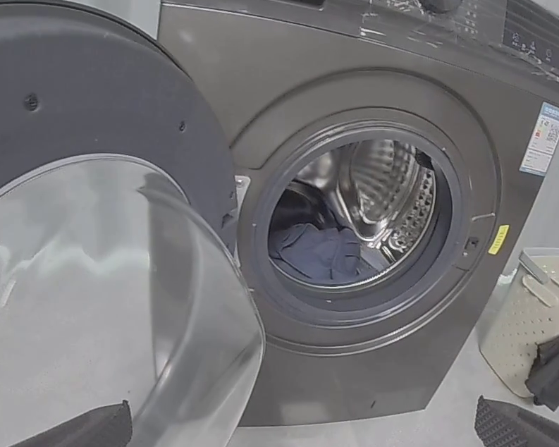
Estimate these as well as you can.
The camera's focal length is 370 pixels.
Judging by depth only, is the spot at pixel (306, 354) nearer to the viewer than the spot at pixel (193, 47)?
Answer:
No.
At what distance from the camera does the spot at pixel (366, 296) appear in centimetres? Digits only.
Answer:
61.7
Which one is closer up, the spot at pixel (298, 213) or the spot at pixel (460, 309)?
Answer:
spot at pixel (460, 309)
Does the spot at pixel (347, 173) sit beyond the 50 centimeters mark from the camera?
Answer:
Yes.
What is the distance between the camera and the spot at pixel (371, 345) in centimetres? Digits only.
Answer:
61.8
